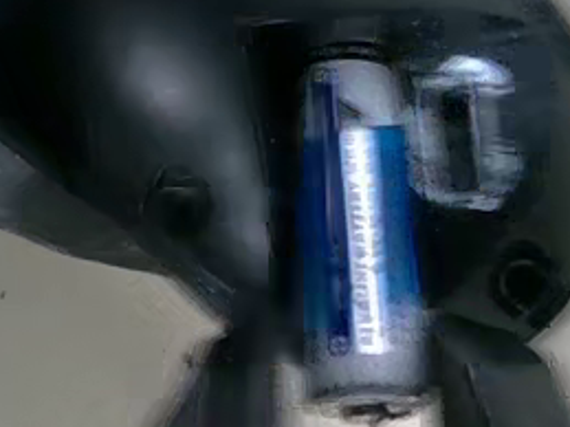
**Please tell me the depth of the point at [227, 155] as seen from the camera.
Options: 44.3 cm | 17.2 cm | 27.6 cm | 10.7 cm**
10.7 cm

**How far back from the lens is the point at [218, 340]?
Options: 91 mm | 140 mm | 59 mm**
91 mm

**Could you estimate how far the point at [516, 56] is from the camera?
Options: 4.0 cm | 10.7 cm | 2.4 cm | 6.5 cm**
10.7 cm

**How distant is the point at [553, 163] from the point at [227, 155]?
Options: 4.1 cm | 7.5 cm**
4.1 cm

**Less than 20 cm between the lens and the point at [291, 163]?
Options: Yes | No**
Yes

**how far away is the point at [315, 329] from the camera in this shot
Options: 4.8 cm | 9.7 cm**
9.7 cm

